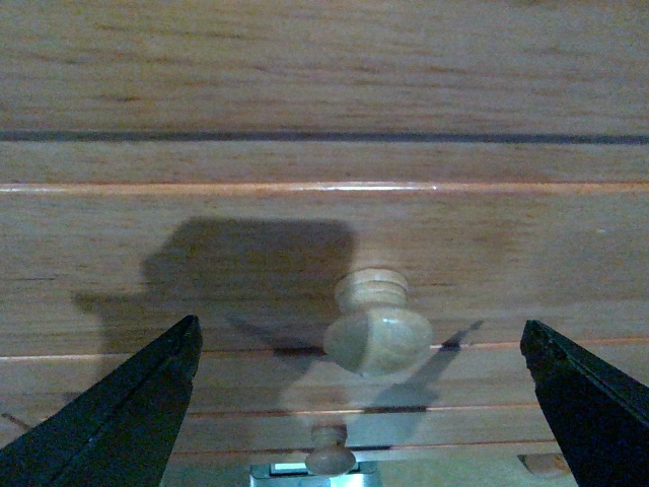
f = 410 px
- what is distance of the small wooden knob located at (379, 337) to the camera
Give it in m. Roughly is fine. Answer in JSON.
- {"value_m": 0.09}
